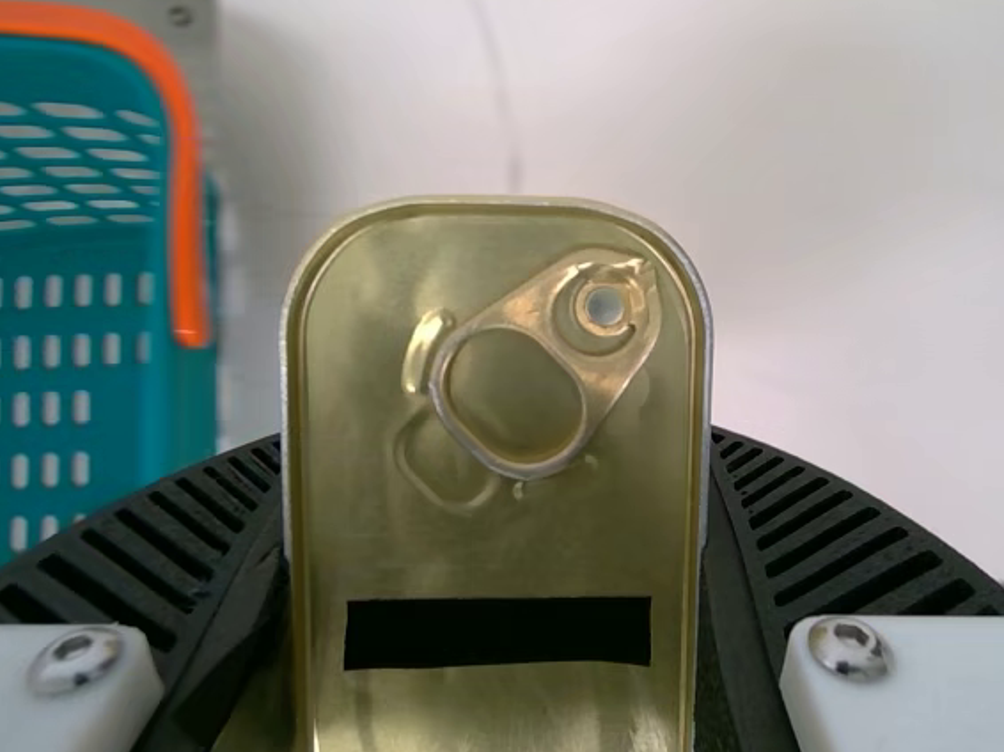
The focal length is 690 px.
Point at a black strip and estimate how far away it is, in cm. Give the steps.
Pixel: (392, 632)
Edges: (346, 635), (649, 631)
Apparent size = sqrt((649 - 346)**2 + (635 - 631)**2) = 303 px
Real size ~ 4.1 cm
Distance = focal length * real size / apparent size = 690 * 4.1 / 303 = 9.3 cm
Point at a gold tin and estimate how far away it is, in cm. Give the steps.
Pixel: (495, 360)
Edges: (288, 508), (703, 508)
Apparent size = 703 - 288 = 415 px
Real size ~ 5.5 cm
Distance = focal length * real size / apparent size = 690 * 5.5 / 415 = 9.1 cm
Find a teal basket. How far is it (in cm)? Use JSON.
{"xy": [101, 405], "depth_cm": 41.9}
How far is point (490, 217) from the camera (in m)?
0.09
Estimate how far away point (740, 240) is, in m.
0.30
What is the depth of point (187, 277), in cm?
22.7
